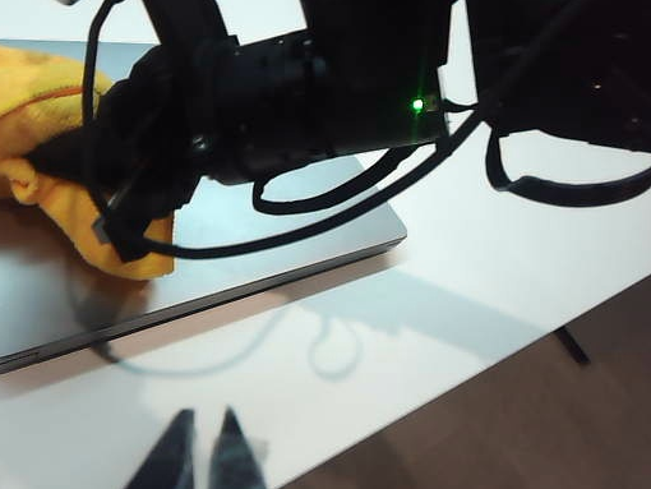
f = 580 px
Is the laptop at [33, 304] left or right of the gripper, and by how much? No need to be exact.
Left by 0.11m
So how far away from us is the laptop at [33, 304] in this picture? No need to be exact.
0.30m
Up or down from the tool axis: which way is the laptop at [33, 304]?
Down
